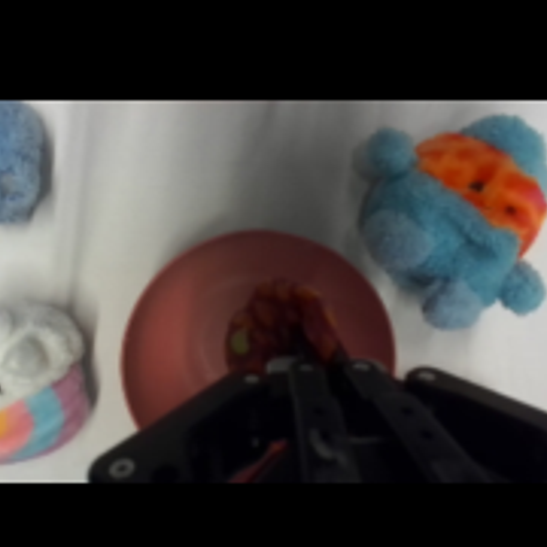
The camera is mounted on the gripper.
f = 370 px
How far is the pink bowl @ 168,332 from me, looking through this camera? A rough figure will do.

Looks like 26 cm.

What's the distance to the surface at 144,317 from the camera position? A rough figure will do.

I'd say 23 cm.

What's the depth to the small white-and-pastel round toy @ 1,384? A rough figure will do.

Maybe 22 cm.

I want to know how far the small white-and-pastel round toy @ 1,384 is from the white counter @ 214,165. A rough figure will do.

Just about 21 cm.

At what distance from the camera does the white counter @ 214,165 appear? A rough figure will do.

Approximately 28 cm.

What's the distance from my viewpoint to the surface at 472,308? A rough figure will do.

Maybe 24 cm.

